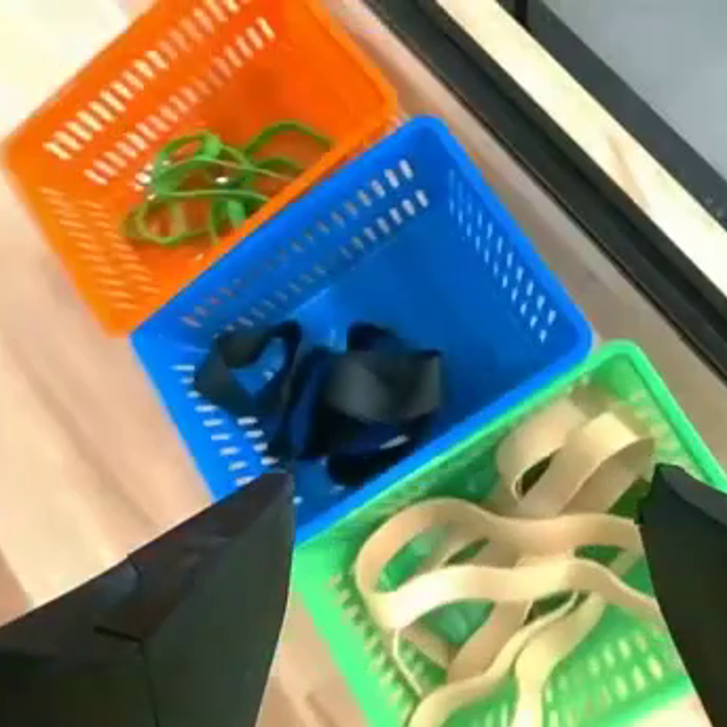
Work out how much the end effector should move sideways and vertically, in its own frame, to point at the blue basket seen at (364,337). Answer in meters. left: 0.031, then down: 0.032
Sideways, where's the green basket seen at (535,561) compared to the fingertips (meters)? right: 0.038
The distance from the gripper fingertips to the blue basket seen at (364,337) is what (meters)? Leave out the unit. 0.202
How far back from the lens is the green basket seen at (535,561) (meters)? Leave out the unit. 0.266
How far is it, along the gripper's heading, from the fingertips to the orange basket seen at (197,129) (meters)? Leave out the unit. 0.272
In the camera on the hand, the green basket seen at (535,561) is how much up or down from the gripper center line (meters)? down: 0.101
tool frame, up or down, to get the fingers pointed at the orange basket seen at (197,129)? up
